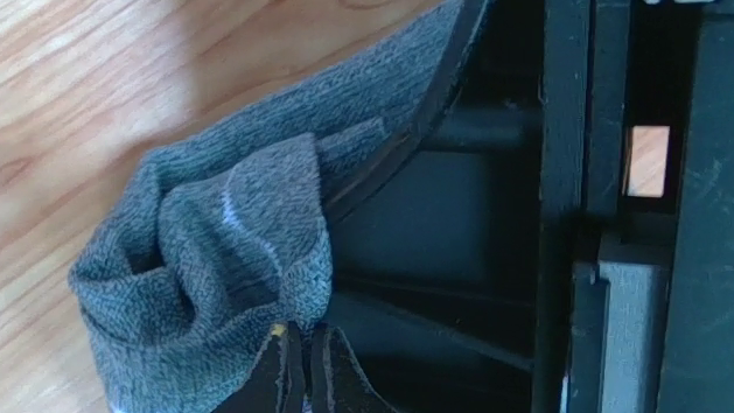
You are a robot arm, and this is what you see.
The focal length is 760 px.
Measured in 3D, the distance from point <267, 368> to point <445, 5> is 10.3 cm.
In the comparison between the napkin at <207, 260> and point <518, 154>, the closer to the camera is point <518, 154>.
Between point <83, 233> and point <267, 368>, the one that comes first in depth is point <267, 368>.
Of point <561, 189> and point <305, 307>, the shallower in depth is point <561, 189>.
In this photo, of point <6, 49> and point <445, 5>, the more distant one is point <445, 5>.
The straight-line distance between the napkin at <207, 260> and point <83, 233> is 3.4 cm.
